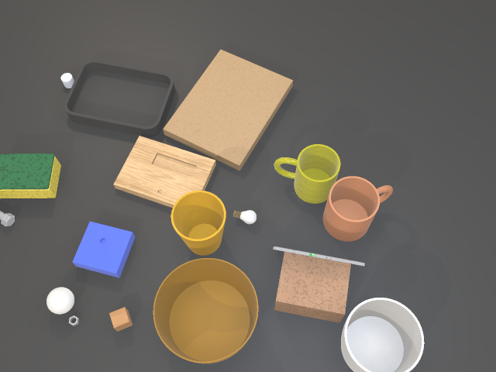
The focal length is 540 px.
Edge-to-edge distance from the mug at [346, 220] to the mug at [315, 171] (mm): 8
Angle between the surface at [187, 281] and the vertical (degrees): 11
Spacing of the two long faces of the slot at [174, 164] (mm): 24
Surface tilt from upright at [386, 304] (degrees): 3
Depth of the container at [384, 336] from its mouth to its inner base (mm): 75
